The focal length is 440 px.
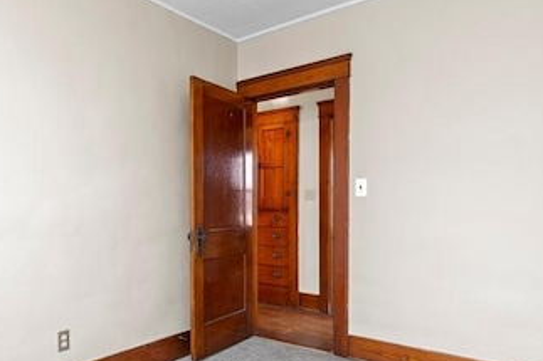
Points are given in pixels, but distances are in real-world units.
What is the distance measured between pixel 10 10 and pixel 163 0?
119 cm

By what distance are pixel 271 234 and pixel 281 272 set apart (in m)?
0.47

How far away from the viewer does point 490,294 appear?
2.85 metres

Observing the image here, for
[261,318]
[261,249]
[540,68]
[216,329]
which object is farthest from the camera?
[261,249]

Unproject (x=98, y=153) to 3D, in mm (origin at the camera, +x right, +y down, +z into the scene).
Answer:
(-1124, -167, 2706)

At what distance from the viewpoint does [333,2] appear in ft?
11.4

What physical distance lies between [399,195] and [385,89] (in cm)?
77

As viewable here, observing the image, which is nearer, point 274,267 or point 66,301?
point 66,301

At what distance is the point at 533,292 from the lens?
8.95 ft

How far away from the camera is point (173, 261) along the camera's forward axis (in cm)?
324

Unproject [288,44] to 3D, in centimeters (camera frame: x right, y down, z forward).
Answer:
(11, -111, 379)

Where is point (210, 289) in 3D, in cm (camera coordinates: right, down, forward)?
(-49, 86, 330)

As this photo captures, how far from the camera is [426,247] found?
309 cm

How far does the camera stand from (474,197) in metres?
2.95

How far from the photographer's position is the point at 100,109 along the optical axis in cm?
274

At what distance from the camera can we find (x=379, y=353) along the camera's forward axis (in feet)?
10.4

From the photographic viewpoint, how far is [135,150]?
2.97m

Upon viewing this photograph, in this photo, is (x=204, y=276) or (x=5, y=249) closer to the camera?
(x=5, y=249)

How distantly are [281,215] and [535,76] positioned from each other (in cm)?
291

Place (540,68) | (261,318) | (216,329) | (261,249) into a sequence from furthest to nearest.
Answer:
1. (261,249)
2. (261,318)
3. (216,329)
4. (540,68)

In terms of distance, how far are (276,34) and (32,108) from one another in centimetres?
220

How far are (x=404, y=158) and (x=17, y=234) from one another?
2540 millimetres

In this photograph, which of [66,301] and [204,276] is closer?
[66,301]
